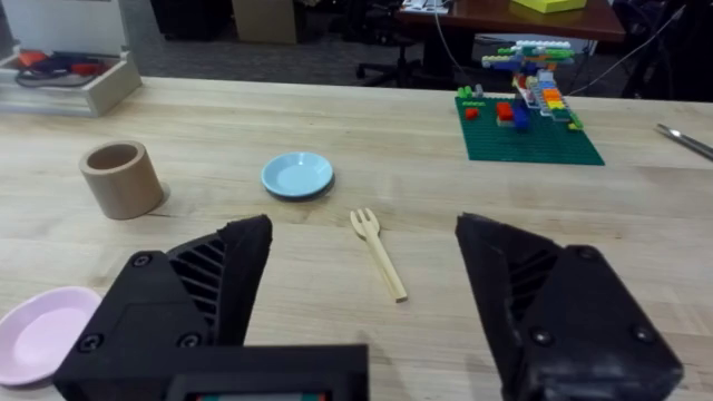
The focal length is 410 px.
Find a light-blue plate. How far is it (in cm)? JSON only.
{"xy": [296, 174], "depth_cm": 46.0}
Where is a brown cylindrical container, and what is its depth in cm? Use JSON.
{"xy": [120, 177], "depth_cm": 38.1}
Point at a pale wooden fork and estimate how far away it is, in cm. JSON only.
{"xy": [379, 253], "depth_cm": 37.2}
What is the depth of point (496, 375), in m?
0.290
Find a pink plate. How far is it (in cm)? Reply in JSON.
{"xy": [42, 330], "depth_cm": 30.9}
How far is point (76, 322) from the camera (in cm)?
31.2
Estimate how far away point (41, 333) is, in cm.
30.6
